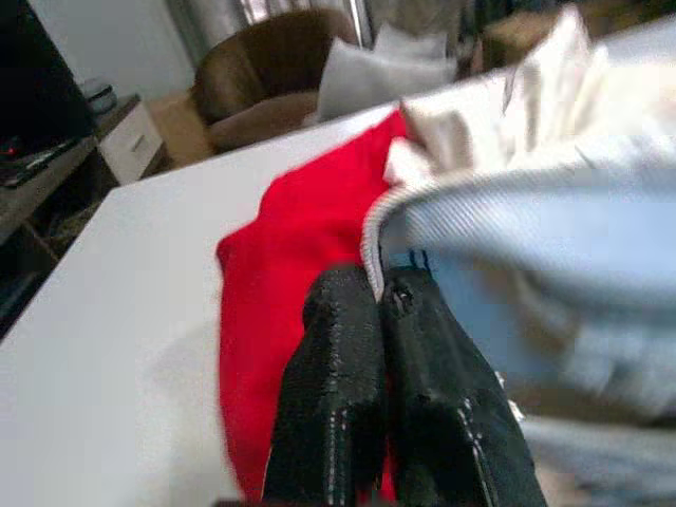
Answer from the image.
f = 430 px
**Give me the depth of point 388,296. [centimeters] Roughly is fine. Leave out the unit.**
8

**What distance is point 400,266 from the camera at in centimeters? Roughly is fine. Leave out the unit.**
9

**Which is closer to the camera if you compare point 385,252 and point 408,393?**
point 408,393

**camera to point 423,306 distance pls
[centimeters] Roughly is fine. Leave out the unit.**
7

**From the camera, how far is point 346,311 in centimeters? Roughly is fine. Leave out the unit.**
7

